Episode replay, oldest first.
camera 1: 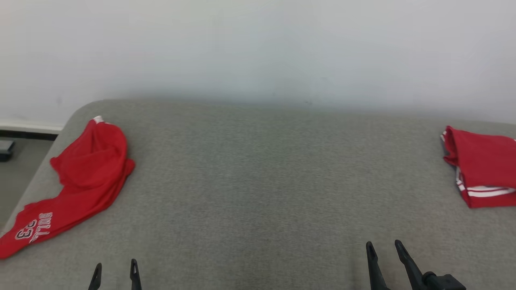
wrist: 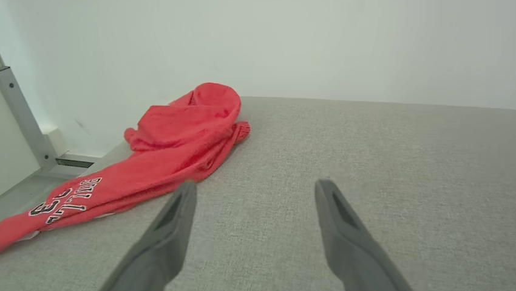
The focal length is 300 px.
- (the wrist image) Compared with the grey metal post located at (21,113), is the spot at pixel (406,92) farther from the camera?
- nope
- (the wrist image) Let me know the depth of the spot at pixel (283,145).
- From the lens, the spot at pixel (283,145) is about 0.357 m away.
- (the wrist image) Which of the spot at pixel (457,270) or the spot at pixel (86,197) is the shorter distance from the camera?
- Comparing the spot at pixel (457,270) with the spot at pixel (86,197), the nearer to the camera is the spot at pixel (457,270).
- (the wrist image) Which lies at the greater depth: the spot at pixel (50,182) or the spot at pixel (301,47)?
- Measured from the camera, the farther of the spot at pixel (50,182) and the spot at pixel (301,47) is the spot at pixel (50,182).
